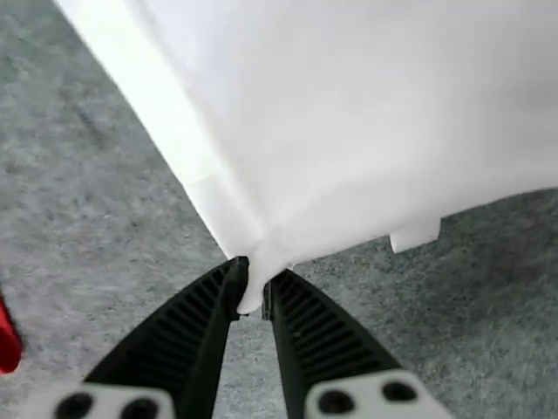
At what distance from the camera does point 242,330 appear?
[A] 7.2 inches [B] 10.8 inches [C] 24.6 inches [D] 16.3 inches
A
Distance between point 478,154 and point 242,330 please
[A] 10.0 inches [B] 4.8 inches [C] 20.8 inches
B
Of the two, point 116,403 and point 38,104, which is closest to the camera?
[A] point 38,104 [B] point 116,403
B
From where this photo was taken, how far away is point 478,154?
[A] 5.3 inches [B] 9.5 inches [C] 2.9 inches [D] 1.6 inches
A
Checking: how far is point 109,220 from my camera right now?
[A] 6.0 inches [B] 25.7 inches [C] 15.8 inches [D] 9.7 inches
A
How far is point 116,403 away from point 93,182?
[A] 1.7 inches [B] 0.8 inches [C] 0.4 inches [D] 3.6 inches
D
